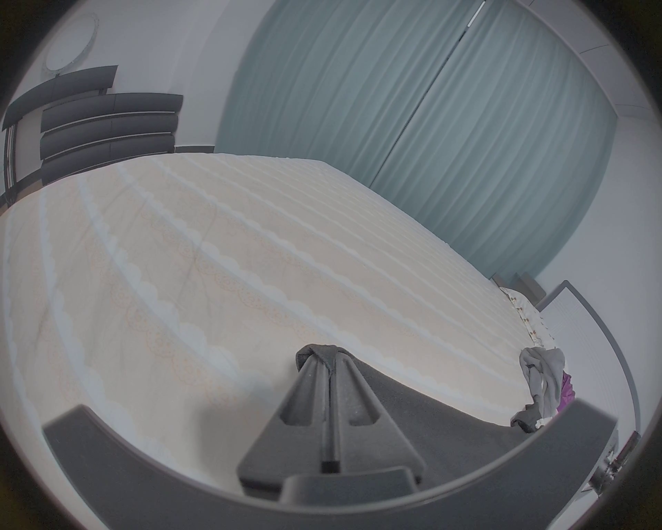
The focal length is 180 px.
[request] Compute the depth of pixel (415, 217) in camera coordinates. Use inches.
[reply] Maybe 49.0 inches.
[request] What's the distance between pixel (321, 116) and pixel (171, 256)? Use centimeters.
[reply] Looks like 148.9 centimeters.
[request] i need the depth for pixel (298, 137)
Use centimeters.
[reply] Roughly 124.6 centimeters from the viewpoint.
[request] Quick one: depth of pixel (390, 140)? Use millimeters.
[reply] It's 1057 millimeters away.
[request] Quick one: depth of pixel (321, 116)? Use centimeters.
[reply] Approximately 111.9 centimeters.
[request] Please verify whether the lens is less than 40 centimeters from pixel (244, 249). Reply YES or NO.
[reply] YES
